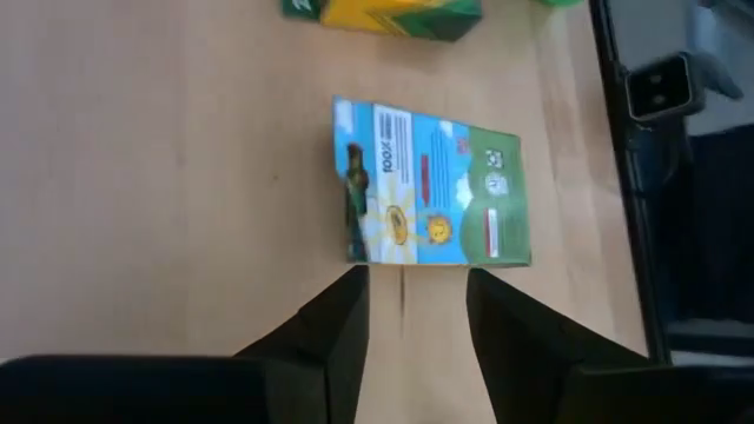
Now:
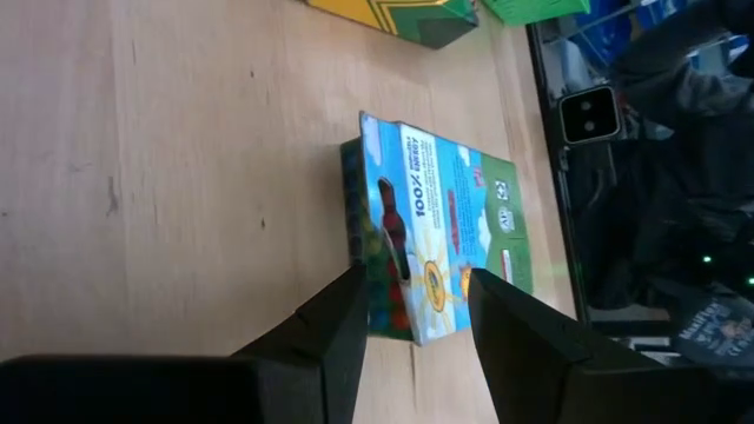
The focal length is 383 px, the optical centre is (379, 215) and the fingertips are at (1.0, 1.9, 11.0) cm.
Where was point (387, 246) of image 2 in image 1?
[347, 190]
